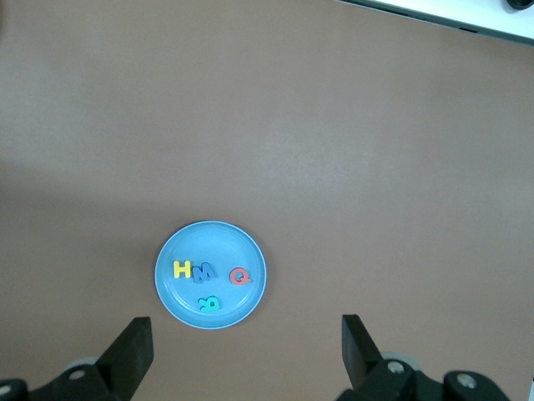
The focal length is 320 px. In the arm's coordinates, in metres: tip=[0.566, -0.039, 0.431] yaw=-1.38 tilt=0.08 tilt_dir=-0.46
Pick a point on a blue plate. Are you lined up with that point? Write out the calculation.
Blue plate: pixel (210, 265)
Spot straight below the gripper: (249, 222)
Error right in the image ≈ -0.072 m
Error up in the image ≈ -0.077 m
Image right, in the arm's axes = (cos(yaw), sin(yaw)) = (cos(-1.38), sin(-1.38)) = (0.190, -0.982)
Image up, in the arm's axes = (-sin(yaw), cos(yaw)) = (0.982, 0.190)
Move = error right × image right + error up × image up = -0.072 × (0.190, -0.982) + (-0.077) × (0.982, 0.190) = (-0.089, 0.056) m
Target = tip + move = (0.566, -0.039) + (-0.089, 0.056) = (0.477, 0.017) m
Length of the move = √((-0.089)² + 0.056²) = 0.105 m
Lined up (within 0.02 m)? 0.105 ≥ 0.02, so no
